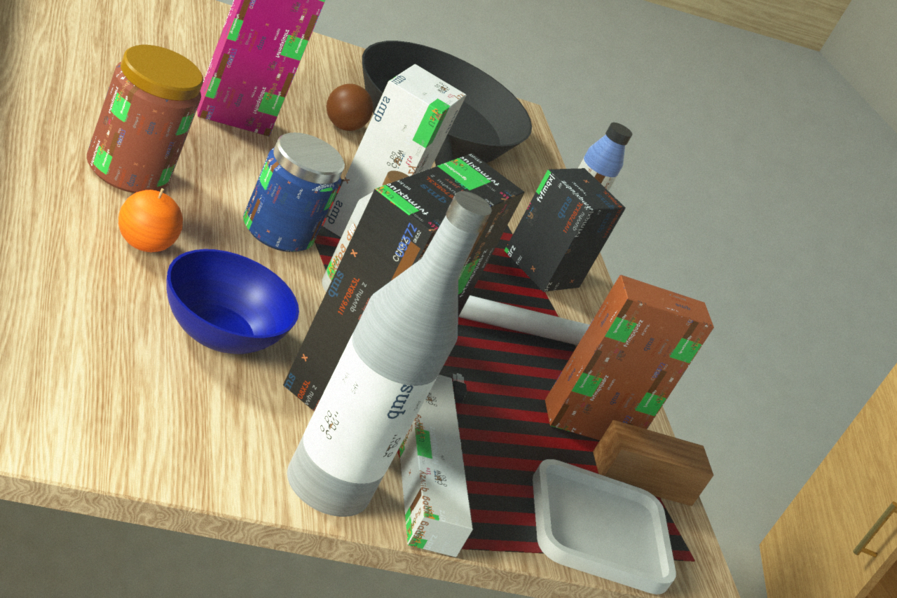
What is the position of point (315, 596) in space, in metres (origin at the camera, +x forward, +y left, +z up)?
(2.102, 0.195, -0.435)

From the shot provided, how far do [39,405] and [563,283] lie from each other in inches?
27.00

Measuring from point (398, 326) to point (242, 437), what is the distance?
0.212m

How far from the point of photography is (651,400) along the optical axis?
1423 mm

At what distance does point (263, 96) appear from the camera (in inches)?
64.18

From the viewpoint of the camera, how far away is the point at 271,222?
1.460 metres

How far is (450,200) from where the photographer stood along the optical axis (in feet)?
4.038

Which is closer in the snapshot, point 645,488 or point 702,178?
point 645,488

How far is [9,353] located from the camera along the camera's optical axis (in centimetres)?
119.2

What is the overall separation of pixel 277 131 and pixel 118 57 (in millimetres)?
201

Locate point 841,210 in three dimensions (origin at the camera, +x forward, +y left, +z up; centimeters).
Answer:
(420.0, -114.8, 25.9)

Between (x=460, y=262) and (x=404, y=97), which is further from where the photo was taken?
(x=404, y=97)

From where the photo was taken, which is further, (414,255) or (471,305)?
(471,305)

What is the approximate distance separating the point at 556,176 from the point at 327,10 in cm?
231.9

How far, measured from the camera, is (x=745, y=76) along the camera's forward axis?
479.9cm

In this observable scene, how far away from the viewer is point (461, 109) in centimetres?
193.4

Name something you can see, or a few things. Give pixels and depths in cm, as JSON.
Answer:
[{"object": "tray", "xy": [602, 526], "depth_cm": 133.3}]

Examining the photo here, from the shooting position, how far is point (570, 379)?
1420 mm
